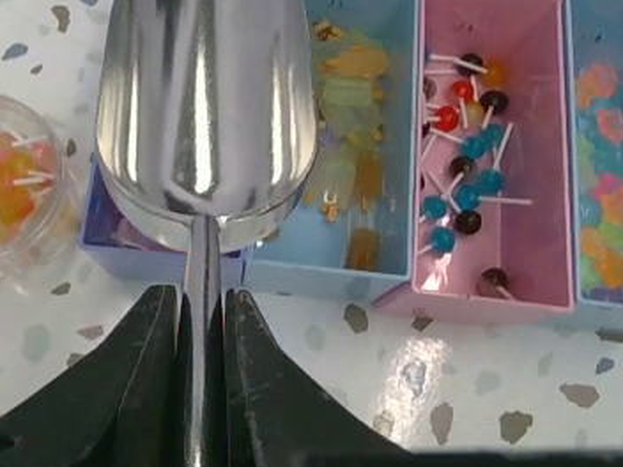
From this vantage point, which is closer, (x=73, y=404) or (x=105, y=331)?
(x=73, y=404)

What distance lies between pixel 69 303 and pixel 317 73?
0.188m

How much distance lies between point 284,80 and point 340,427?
0.096m

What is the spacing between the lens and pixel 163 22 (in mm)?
155

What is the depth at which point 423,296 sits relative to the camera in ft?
1.047

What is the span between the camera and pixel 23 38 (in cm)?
38.9

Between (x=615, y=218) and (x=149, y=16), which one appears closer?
(x=149, y=16)

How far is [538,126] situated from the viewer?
1.216ft

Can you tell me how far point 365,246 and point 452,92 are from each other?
0.355 feet

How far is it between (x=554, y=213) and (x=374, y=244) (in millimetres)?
91

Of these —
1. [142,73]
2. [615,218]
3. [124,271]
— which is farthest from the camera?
[615,218]

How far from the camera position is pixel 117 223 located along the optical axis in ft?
1.172

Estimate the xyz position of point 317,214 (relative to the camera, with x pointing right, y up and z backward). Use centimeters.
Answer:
(0.3, 1.1, -38.2)

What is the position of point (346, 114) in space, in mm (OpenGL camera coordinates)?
(19, 68, -392)

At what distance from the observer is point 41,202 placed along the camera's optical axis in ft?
1.110

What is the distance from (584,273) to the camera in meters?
0.397

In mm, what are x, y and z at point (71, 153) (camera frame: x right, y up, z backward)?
(-136, 46, -377)

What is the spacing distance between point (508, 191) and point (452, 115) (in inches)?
2.08

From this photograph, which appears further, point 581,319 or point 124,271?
point 581,319

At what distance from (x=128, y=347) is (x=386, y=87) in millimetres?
318

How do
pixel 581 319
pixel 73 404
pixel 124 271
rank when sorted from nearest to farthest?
pixel 73 404, pixel 124 271, pixel 581 319

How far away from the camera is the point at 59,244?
0.362 m

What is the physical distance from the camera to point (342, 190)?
0.384m
